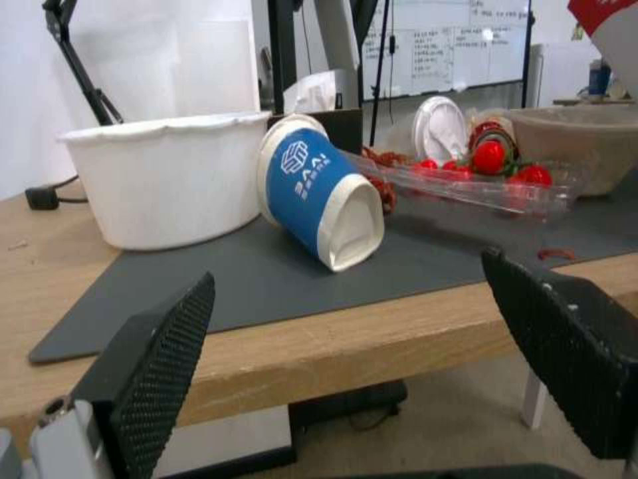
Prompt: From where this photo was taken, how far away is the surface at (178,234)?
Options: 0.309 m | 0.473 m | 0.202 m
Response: 0.309 m

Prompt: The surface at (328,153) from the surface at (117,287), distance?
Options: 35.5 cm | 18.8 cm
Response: 18.8 cm

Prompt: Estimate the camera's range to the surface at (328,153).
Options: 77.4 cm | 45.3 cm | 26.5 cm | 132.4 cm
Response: 26.5 cm

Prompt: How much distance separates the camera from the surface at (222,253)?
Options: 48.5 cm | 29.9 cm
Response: 29.9 cm

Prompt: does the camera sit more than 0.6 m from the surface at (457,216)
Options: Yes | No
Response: No

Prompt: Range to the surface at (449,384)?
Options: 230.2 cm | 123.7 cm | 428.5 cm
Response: 123.7 cm

